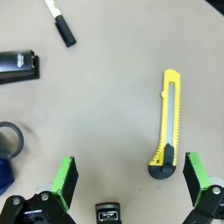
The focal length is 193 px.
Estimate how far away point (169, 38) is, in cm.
27.0
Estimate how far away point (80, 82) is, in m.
0.248
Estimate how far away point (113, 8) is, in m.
0.265
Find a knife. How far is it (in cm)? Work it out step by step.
Position in the image: (169, 123)
Edge pixels: (159, 179), (177, 72)
Size in the image = √((177 − 159)² + (179 − 72)²) = 109 px
Real size ≈ 14.7 cm
Distance = focal length × real size ÷ size in the image = 193 × 14.7 ÷ 109 = 26.0 cm
